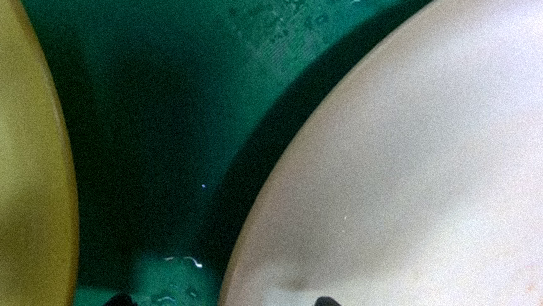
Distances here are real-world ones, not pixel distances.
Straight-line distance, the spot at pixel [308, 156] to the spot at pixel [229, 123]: 0.8 in.
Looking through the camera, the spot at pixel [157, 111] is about 3.7 in away.
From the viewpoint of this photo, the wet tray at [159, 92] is 3.7 in away.
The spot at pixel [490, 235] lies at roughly 4.5 in from the camera.
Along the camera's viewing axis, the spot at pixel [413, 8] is 4.0 in out.
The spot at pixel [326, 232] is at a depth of 4.0 in.
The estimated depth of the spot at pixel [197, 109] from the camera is 3.8 in.
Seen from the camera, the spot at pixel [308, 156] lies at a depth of 3.9 in.
